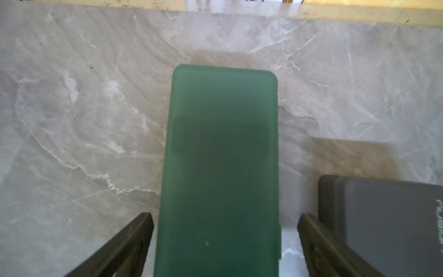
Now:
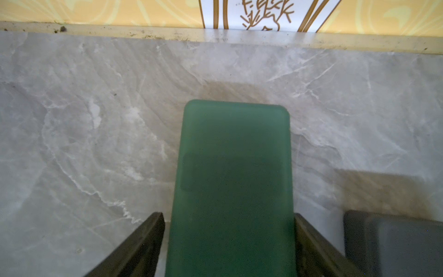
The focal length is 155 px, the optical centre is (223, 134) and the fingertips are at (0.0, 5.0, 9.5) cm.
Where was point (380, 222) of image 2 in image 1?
[347, 181]
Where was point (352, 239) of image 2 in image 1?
[323, 200]
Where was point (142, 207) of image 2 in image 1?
[126, 178]
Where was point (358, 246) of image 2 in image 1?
[328, 205]
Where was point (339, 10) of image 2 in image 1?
out of view
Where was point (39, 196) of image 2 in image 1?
[19, 172]
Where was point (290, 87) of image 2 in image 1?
[272, 59]
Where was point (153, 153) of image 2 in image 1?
[134, 126]
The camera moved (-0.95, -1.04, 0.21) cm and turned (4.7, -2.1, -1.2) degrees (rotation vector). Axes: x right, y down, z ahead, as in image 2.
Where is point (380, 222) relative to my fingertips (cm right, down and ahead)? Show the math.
Same point in image 1: (347, 181)
Lens distortion: small, but non-square pixels can throw off triangulation
Depth by eye: about 8.7 cm
Right of the camera: about 8.9 cm
Down from the camera: about 4.7 cm
Offset = (right, down, depth) - fingertips = (8.9, 4.7, 8.7) - (0.0, 5.0, 9.5) = (8.9, -0.3, -0.8) cm
Between the fingers? no
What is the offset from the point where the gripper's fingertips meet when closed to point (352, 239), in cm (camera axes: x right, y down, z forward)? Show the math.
Same point in image 1: (323, 200)
Lens distortion: small, but non-square pixels can throw off triangulation
Depth by eye: about 9.9 cm
Right of the camera: about 8.3 cm
Down from the camera: about 6.3 cm
Offset = (right, down, depth) - fingertips = (8.3, 6.3, 9.9) - (0.0, 5.0, 9.5) = (8.3, 1.3, 0.4) cm
Between the fingers? no
